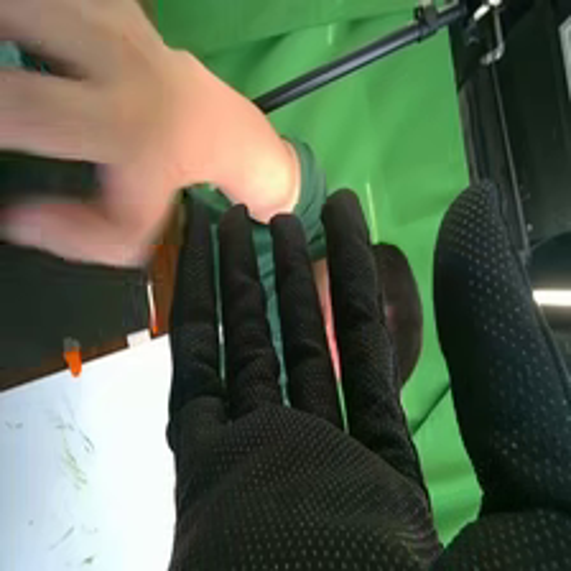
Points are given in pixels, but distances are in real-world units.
The direct distance between the point at column 309, row 47 and the point at column 444, row 472 works out to 4.2 feet.
Looking at the point at column 44, row 495 and the point at column 444, row 49, the camera sits closer to the point at column 44, row 495.
Taking depth into account, the point at column 268, row 39 and the point at column 335, row 39 are 1.1 feet apart.
The camera depth at the point at column 268, row 39 is 4.4 feet.
The point at column 44, row 495 lies at a distance from the point at column 327, row 95 of about 4.4 feet.
The estimated depth of the point at column 444, row 472 from the camera is 4.3 feet.
